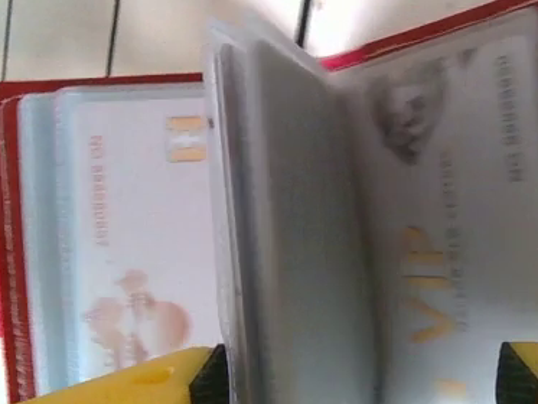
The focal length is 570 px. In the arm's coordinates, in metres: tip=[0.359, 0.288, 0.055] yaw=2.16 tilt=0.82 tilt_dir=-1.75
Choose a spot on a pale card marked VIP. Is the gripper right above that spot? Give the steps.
Pale card marked VIP: at (466, 217)
Where the gripper would land: (465, 333)
Offset right in the picture ~ 0.001 m
Offset up in the picture ~ 0.026 m
Picture right, in the arm's axes = (cos(yaw), sin(yaw)) = (cos(2.16), sin(2.16)) = (-0.556, 0.831)
Picture up, in the arm's axes = (-sin(yaw), cos(yaw)) = (-0.831, -0.556)
Move = offset right * picture right + offset up * picture up = 0.001 * (-0.556, 0.831) + 0.026 * (-0.831, -0.556) = (-0.022, -0.014) m
Target = tip + move = (0.359, 0.288) + (-0.022, -0.014) = (0.337, 0.274) m
Length of the move = sqrt((-0.022)**2 + (-0.014)**2) = 0.026 m
Lined up (within 0.02 m)? 0.026 >= 0.02, so no
